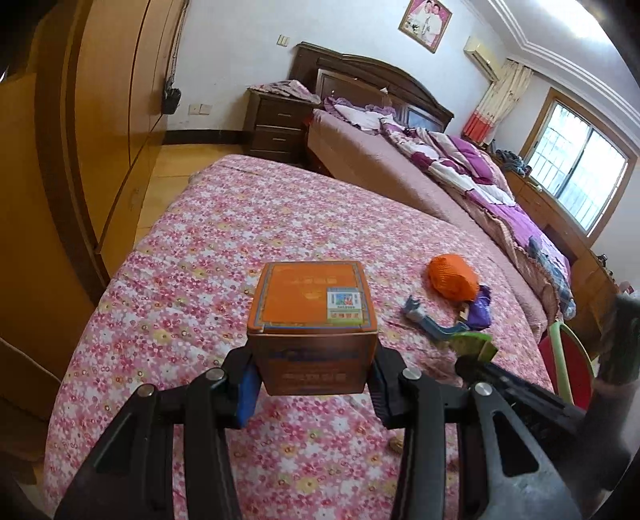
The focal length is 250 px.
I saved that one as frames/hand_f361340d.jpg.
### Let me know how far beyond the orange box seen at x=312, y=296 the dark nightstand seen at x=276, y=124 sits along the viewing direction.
That's about 141.1 centimetres.

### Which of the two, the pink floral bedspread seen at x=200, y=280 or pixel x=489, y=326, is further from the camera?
Pixel x=489, y=326 is further away.

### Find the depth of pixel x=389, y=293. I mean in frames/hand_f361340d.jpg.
It's 25.1 centimetres away.

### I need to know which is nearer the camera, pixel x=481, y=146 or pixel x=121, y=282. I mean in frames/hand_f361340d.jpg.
The nearer one is pixel x=121, y=282.

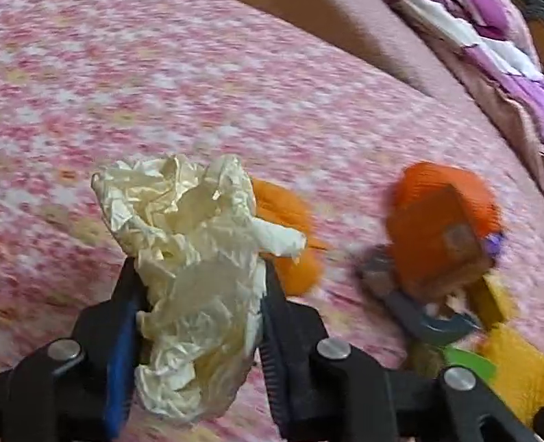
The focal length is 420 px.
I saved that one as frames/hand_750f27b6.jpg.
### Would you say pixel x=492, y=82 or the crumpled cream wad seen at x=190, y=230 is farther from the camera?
The more distant is pixel x=492, y=82.

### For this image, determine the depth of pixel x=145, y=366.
It's 8.9 centimetres away.

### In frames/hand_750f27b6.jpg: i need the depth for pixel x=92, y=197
I'd estimate 16.4 centimetres.

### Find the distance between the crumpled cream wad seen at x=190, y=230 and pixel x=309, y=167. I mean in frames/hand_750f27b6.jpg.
approx 15.3 centimetres

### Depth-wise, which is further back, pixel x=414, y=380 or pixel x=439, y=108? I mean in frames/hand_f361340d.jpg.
Pixel x=439, y=108 is farther.

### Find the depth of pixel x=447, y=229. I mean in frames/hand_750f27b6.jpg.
It's about 19.4 centimetres away.

